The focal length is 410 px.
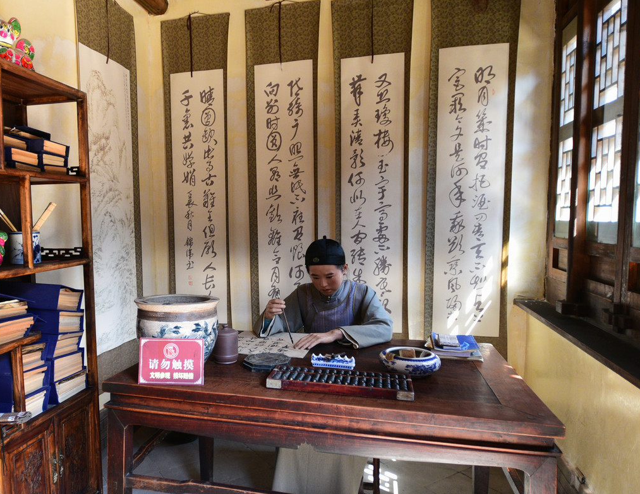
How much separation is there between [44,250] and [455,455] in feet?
7.01

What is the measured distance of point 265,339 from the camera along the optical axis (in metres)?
2.13

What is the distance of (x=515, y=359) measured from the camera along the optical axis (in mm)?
3002

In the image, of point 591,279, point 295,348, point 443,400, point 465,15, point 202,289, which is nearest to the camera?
point 443,400

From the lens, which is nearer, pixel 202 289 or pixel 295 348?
pixel 295 348

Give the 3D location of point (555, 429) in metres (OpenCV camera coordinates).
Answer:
(0.70, 0.54, 1.20)

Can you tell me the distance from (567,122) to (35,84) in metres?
3.00

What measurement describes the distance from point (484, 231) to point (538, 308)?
0.65 m

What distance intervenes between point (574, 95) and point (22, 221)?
2.93 m

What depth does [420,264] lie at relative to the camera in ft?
10.2

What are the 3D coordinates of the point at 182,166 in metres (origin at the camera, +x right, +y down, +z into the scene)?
(-1.16, -0.68, 3.48)

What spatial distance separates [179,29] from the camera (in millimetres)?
3449

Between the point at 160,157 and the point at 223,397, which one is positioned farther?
the point at 160,157

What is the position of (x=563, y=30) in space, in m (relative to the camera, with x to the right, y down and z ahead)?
(1.61, -1.43, 2.76)

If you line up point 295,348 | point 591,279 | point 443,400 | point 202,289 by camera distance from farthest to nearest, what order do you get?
point 202,289
point 591,279
point 295,348
point 443,400

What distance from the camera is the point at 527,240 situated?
298 cm

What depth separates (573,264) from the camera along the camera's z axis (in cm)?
236

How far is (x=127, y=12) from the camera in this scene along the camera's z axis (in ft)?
10.7

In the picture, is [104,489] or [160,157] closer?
[104,489]

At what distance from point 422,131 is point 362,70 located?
637 millimetres

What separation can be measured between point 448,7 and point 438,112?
73 cm

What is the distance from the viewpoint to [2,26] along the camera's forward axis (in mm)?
1796

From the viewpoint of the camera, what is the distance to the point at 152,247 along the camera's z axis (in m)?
3.54
